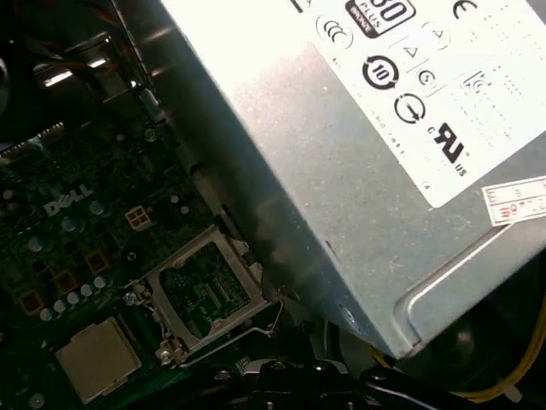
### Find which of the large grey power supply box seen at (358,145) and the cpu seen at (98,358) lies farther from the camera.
The cpu

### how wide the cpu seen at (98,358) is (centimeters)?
About 3.3 cm

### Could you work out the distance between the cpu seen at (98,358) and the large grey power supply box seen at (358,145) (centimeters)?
About 17.4 cm

